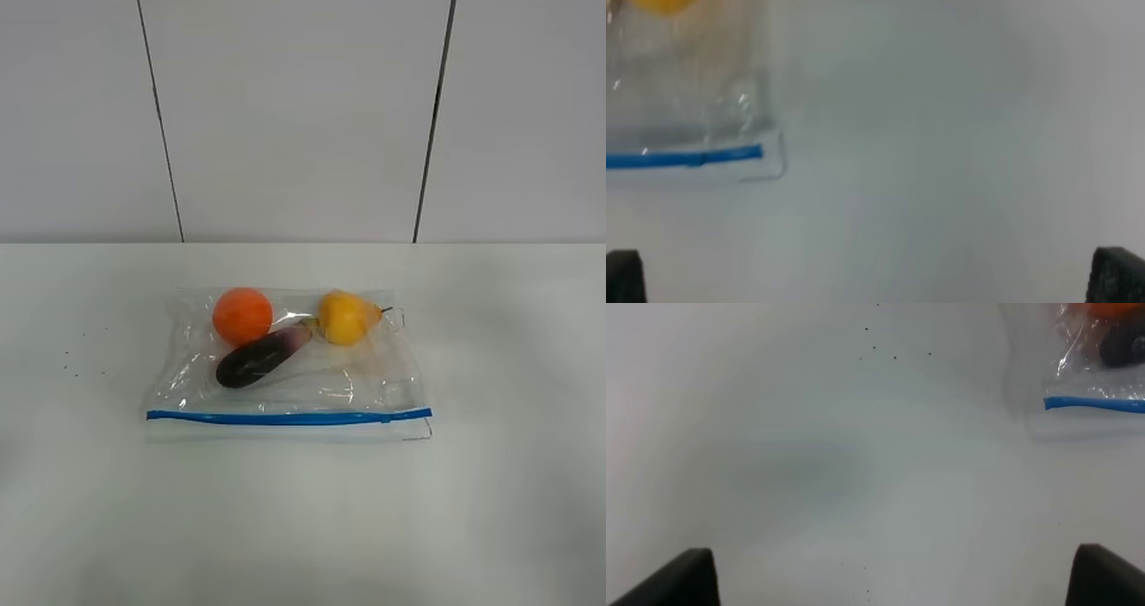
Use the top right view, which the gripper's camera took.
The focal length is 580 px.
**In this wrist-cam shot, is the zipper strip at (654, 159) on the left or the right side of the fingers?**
left

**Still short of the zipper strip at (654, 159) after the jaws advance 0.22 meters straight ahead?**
yes

